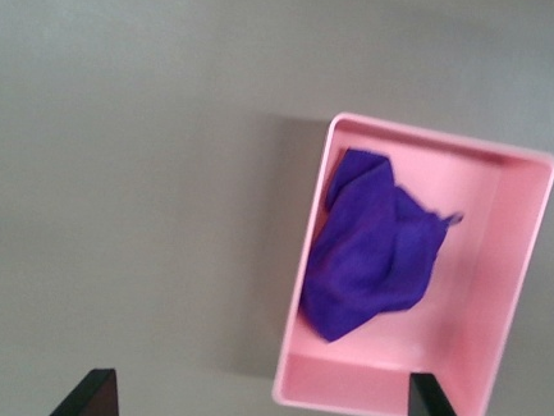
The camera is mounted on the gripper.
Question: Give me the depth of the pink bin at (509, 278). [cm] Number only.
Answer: 55.5

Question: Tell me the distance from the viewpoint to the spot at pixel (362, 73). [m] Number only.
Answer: 0.575

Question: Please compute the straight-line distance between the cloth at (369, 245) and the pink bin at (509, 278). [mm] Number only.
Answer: 165

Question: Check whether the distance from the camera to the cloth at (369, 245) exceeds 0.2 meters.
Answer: yes

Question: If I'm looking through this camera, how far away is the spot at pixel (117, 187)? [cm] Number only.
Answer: 59.8

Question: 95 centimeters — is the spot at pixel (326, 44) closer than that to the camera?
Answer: yes

